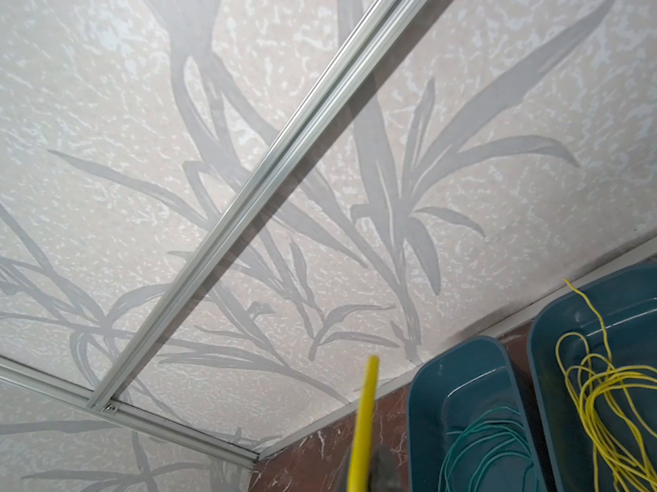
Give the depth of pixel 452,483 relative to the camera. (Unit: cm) approx. 43.1 centimetres
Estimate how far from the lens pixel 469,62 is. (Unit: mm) approx. 332 millimetres
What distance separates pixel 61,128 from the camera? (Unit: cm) approx. 44.4 centimetres
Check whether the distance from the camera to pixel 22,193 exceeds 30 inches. nope
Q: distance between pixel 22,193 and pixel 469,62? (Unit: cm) approx. 57.0 centimetres
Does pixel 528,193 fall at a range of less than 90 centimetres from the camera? yep
